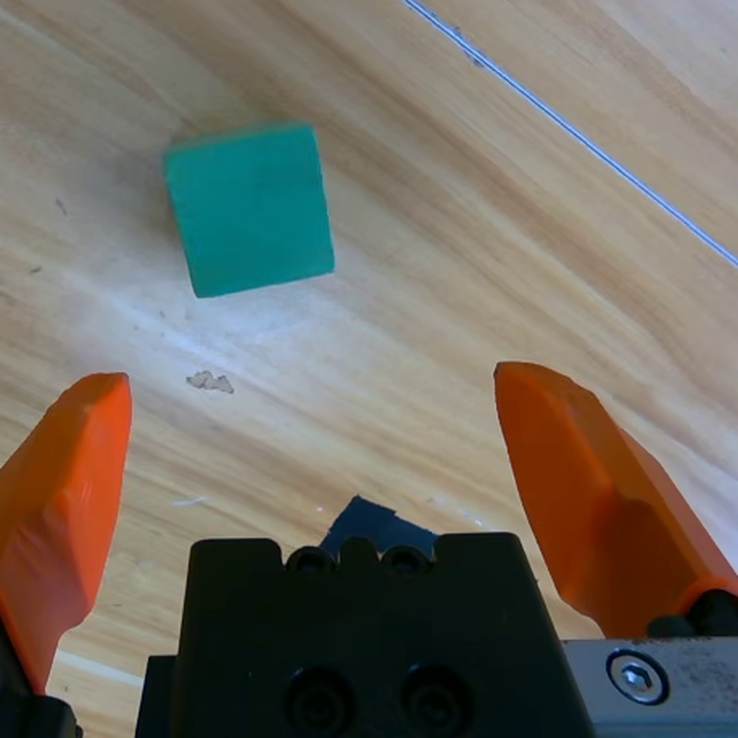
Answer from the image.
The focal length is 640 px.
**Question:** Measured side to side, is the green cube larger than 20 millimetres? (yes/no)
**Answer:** yes

